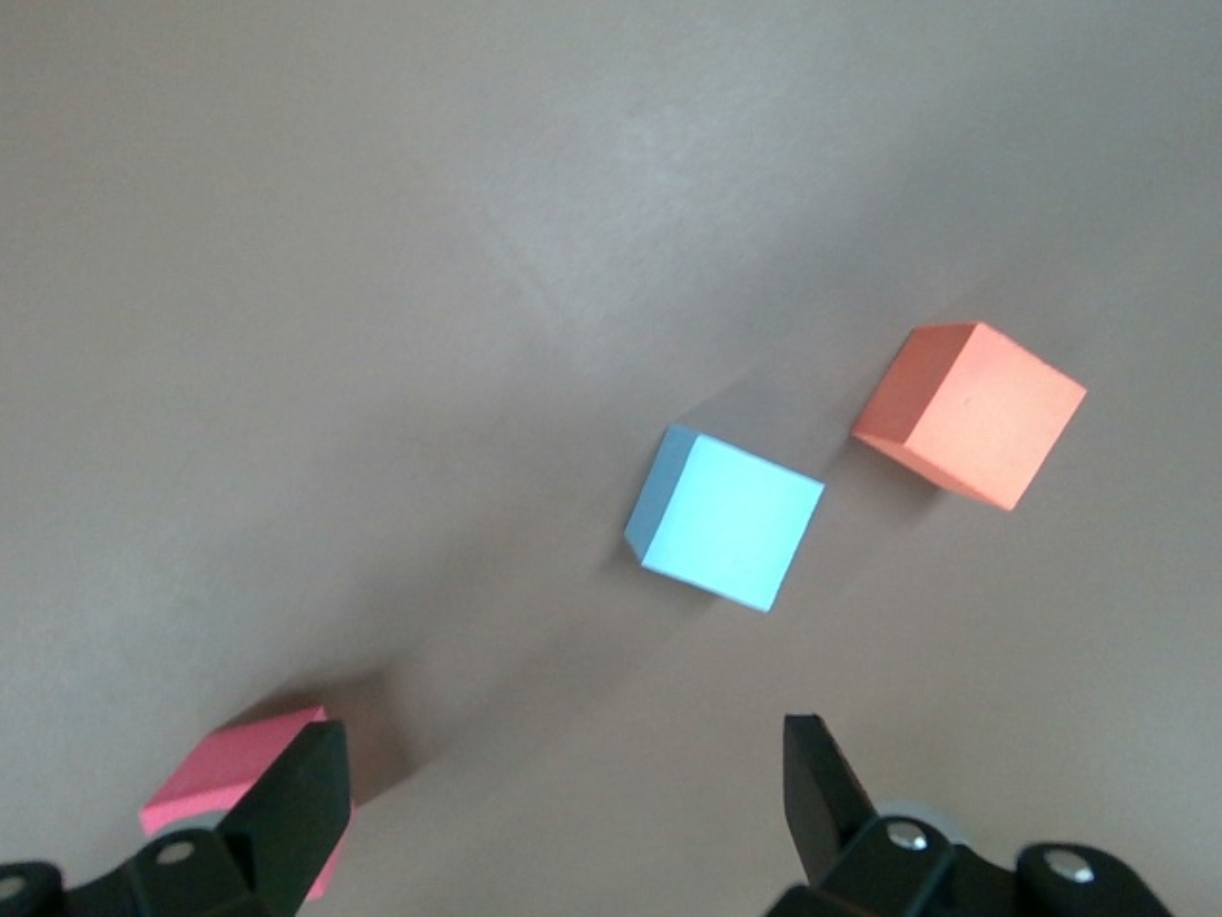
With an aperture of 40 mm, is the gripper too narrow for the light blue block at 718,520? (yes/no)
yes

relative to the light blue block at 718,520, is the orange cube at 969,409 left or right in the picture?
right

Could you check if the orange cube at 969,409 is to the left or right of the red block at 231,759 in this image?
right

